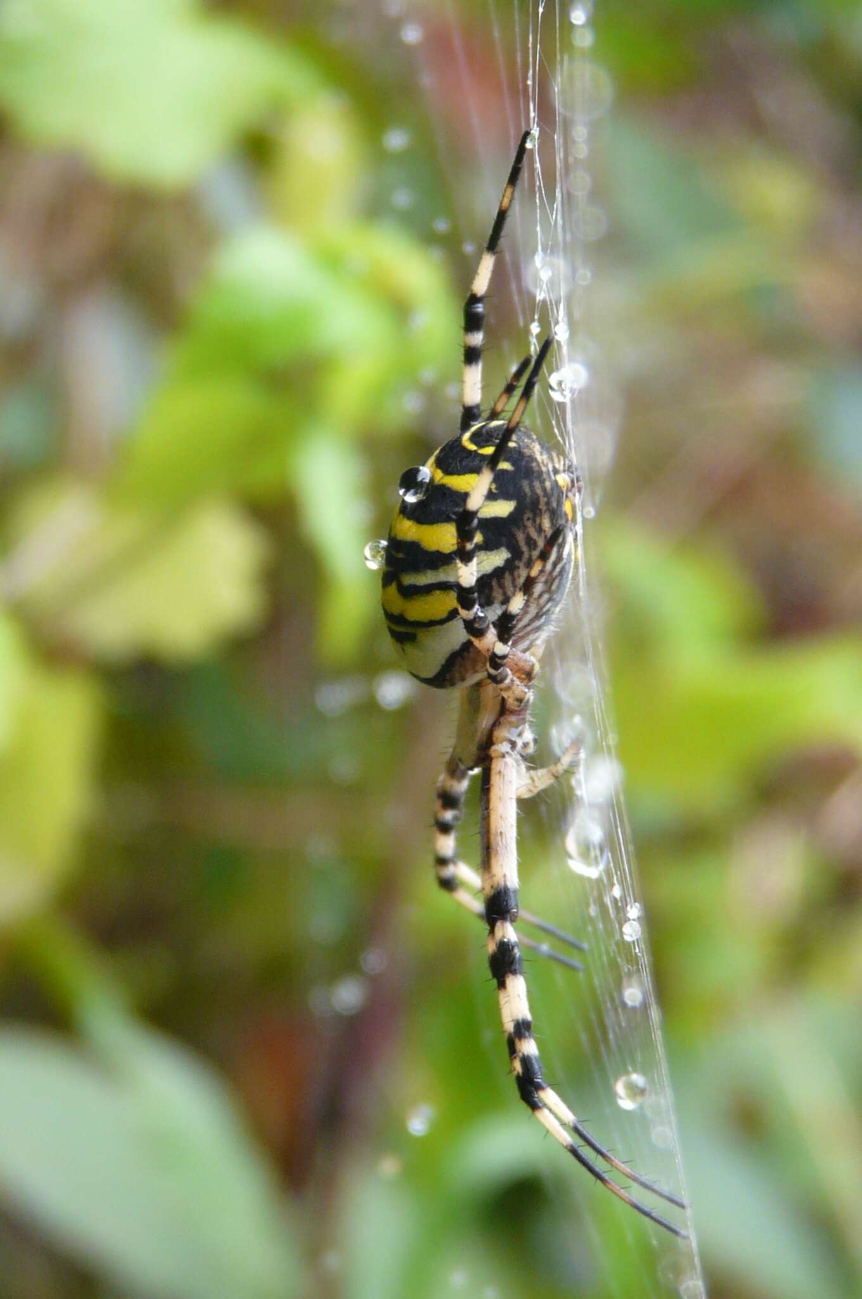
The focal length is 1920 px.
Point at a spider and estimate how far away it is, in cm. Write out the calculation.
Position in the image: (491, 654)
Endpoints: (522, 139), (584, 1168)
Size in the image = √((584 − 522)² + (1168 − 139)²) = 1031 px
True size ≈ 4.7 cm
Depth = focal length × true size ÷ size in the image = 1920 × 4.7 ÷ 1031 = 8.8 cm
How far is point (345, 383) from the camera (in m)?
0.105
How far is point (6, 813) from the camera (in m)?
0.123
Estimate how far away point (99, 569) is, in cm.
12.5
